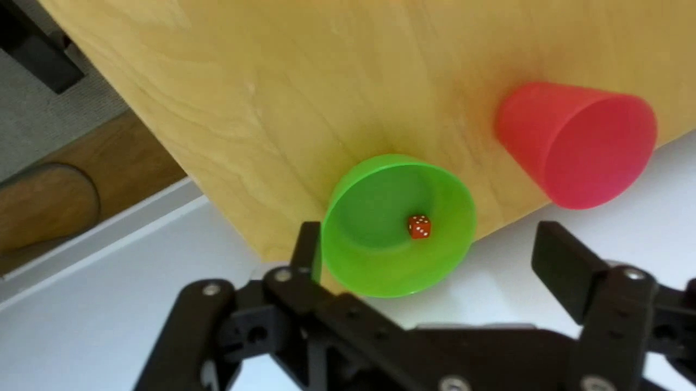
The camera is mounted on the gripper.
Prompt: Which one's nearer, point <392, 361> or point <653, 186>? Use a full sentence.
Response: Comparing point <392, 361> and point <653, 186>, the smaller distance from the camera belongs to point <392, 361>.

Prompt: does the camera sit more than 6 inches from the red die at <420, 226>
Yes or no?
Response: Yes

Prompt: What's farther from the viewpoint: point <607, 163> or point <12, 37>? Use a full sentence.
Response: Of the pair point <607, 163> and point <12, 37>, the one farther out is point <12, 37>.

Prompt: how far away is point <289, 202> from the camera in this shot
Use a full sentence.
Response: Relative to the camera, point <289, 202> sits at a depth of 12.7 inches.

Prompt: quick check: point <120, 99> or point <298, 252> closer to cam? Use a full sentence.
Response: In this photo, of point <120, 99> and point <298, 252>, the one closer to the camera is point <298, 252>.

